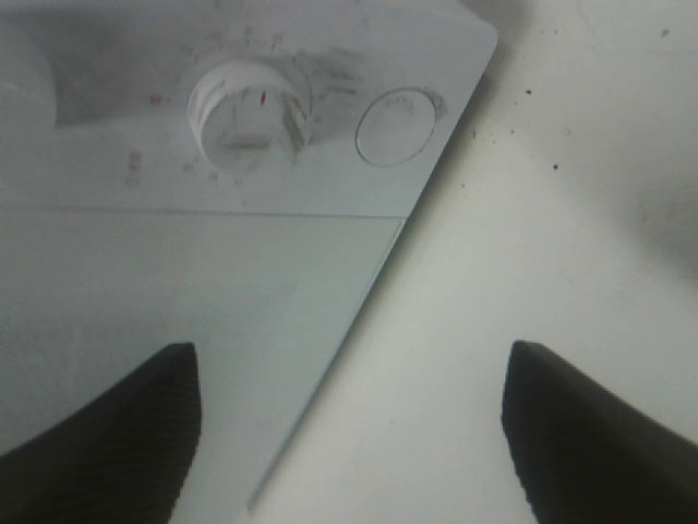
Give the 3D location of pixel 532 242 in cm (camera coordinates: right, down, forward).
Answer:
(7.3, 0.1, 21.7)

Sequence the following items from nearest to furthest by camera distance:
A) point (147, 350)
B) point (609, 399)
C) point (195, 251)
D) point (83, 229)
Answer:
1. point (609, 399)
2. point (83, 229)
3. point (195, 251)
4. point (147, 350)

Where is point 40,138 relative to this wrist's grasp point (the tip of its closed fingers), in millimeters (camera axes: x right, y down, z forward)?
(-83, -59, 28)

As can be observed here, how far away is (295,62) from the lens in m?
0.181

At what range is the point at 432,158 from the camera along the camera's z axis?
0.238 meters

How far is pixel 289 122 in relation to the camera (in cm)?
17.6

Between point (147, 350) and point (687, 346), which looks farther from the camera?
point (147, 350)

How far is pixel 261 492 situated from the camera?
0.440 m

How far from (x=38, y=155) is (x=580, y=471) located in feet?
0.548

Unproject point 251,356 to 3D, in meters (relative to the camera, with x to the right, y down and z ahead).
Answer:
(-0.051, 0.061, 0.286)

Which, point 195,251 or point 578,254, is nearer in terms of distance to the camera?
point 578,254

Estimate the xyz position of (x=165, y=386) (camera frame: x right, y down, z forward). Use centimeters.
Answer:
(-3.3, 2.7, 10.0)

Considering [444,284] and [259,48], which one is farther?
[444,284]

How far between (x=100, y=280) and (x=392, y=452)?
0.174 meters

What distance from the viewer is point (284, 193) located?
0.714 ft

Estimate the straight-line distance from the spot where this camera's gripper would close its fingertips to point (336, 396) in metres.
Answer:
0.232

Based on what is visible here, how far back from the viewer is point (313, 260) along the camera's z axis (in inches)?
9.98

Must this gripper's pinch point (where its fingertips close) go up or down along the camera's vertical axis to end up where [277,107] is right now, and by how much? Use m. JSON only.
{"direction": "up", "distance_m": 0.073}

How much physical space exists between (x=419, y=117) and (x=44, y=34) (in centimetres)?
13.1

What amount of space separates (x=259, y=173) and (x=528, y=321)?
121 mm

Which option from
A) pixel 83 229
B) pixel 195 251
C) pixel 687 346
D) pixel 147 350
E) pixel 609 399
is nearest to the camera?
pixel 609 399

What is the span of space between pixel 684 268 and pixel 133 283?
0.645ft

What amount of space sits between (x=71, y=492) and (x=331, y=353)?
9.85 inches

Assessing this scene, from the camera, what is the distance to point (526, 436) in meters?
0.108

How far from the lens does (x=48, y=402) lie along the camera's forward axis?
0.246 meters

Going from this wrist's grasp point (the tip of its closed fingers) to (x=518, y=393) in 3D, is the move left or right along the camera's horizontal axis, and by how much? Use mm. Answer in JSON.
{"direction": "right", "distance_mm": 34}

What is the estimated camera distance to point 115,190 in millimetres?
187
